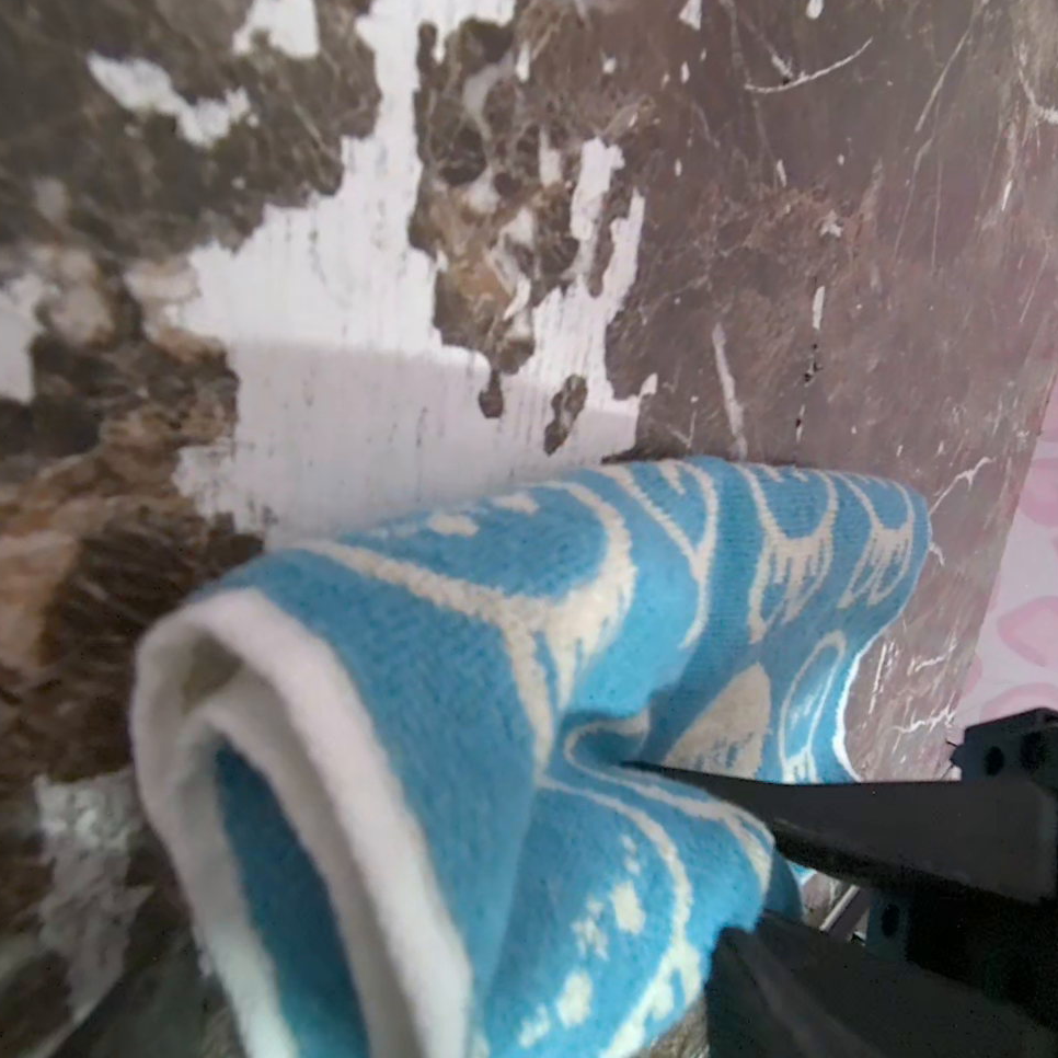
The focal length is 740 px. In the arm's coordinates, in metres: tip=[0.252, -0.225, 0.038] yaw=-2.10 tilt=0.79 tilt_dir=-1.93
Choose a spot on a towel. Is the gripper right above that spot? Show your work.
Towel: pixel (464, 898)
Going straight down, the gripper lands at: (439, 974)
Error right in the image ≈ -0.005 m (measured in the arm's xy plane; from this camera angle, the point appears right of the landing spot)
Error up in the image ≈ 0.021 m
Image right, in the arm's axes = (cos(yaw), sin(yaw)) = (cos(-2.10), sin(-2.10)) = (-0.505, -0.863)
Image up, in the arm's axes = (-sin(yaw), cos(yaw)) = (0.863, -0.505)
Move = error right * image right + error up * image up = -0.005 * (-0.505, -0.863) + 0.021 * (0.863, -0.505) = (0.021, -0.006) m
Target = tip + move = (0.252, -0.225) + (0.021, -0.006) = (0.273, -0.231) m
Length of the move = sqrt(0.021^2 + (-0.006)^2) = 0.022 m
Lined up (within 0.02 m)? 0.022 >= 0.02, so no
